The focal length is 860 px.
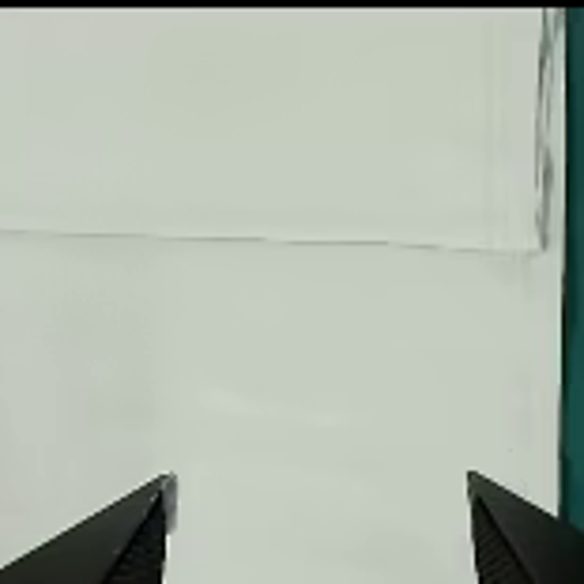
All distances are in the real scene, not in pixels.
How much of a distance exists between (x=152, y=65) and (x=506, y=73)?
168mm

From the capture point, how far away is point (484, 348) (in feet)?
1.225

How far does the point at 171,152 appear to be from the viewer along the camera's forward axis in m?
0.426

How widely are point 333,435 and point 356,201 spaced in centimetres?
10.8

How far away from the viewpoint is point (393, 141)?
403 mm

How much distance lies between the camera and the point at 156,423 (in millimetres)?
410

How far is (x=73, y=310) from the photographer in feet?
1.405

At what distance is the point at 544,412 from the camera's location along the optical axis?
362 mm

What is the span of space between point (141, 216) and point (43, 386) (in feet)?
0.322

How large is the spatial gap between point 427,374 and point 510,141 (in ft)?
0.359

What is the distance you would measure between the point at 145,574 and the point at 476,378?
251 mm

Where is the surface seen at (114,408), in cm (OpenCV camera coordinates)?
(-8.7, 5.7, 41.7)

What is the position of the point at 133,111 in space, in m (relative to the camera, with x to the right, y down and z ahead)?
(-0.078, -0.089, 0.433)

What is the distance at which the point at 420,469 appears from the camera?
0.371 meters

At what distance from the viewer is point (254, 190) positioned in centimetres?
41.4

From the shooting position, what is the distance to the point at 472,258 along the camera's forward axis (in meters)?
0.384

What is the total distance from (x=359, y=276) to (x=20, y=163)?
0.609 feet

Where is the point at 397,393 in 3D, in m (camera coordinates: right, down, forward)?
(0.046, 0.045, 0.379)
